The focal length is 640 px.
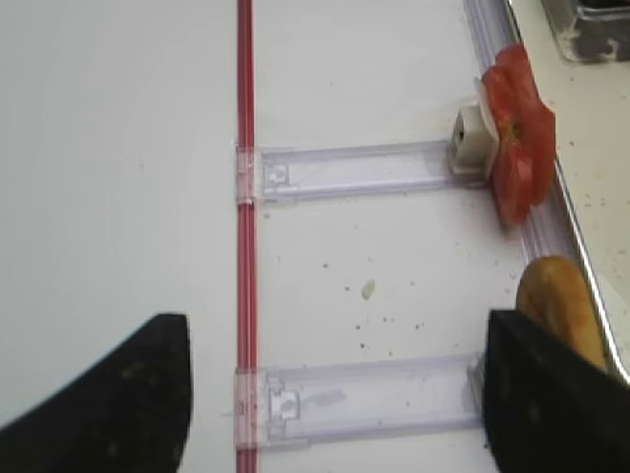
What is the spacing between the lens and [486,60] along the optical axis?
1.431ft

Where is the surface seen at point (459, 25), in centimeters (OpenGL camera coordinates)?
(10.3, 15.1, -45.2)

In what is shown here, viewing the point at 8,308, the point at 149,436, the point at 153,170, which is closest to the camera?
the point at 149,436

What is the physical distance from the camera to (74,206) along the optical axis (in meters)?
0.396

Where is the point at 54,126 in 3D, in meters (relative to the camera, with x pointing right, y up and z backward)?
(-0.170, 0.072, -0.424)

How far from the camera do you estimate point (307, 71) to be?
0.439m

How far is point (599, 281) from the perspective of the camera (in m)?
0.359

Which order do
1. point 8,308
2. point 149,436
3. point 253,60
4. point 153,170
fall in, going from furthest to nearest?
point 253,60
point 153,170
point 8,308
point 149,436

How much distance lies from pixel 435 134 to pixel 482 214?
6.4 cm

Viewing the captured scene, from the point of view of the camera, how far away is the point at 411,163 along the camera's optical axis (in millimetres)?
401

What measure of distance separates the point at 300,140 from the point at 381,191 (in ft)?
0.210

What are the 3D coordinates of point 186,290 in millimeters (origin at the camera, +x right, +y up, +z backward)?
(-73, -30, -368)

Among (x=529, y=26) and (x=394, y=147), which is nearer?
(x=394, y=147)

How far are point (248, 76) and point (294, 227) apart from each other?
12.2cm

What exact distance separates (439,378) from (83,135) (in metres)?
0.269

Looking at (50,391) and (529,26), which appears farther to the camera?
(529,26)

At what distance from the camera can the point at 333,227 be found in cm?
38.2

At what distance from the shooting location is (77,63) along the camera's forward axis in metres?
0.449

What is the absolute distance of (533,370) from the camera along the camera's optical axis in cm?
9.5

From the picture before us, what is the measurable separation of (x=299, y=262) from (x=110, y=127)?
160mm

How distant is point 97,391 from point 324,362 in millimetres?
263

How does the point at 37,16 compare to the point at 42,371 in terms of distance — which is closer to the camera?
the point at 42,371

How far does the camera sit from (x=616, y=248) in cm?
36.6
